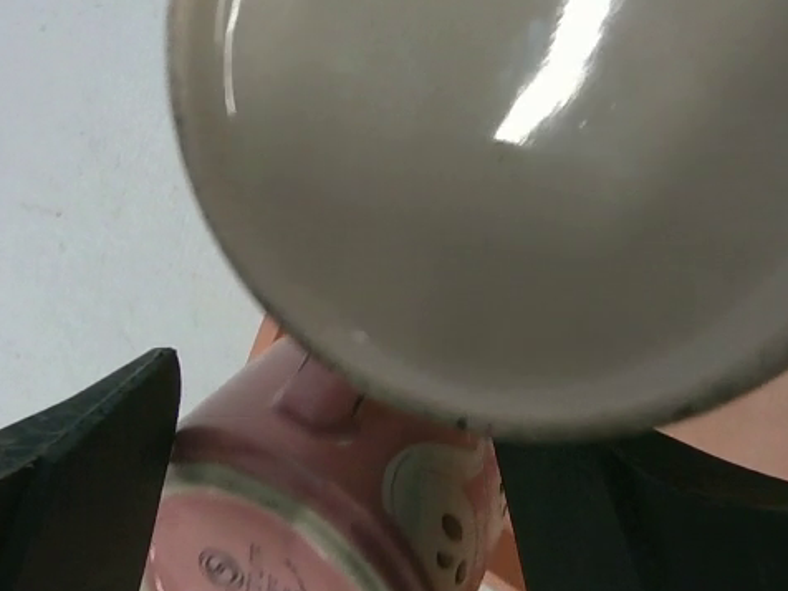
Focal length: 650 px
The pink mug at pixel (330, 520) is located 0.040 m from the end effector's fingertips.
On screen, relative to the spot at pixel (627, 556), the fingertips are higher.
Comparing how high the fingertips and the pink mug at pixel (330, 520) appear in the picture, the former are higher.
